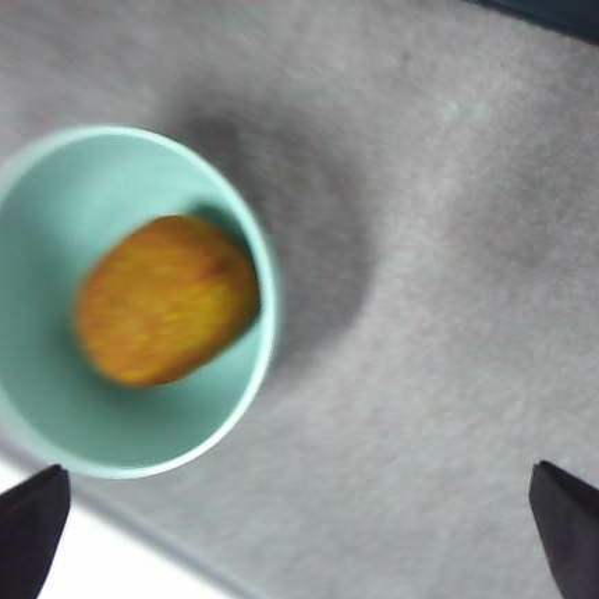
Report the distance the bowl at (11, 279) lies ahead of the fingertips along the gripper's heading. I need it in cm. 13.1 centimetres
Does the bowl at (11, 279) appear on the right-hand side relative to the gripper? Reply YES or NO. NO
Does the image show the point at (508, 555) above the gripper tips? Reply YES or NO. NO
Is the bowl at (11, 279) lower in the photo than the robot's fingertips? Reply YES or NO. NO
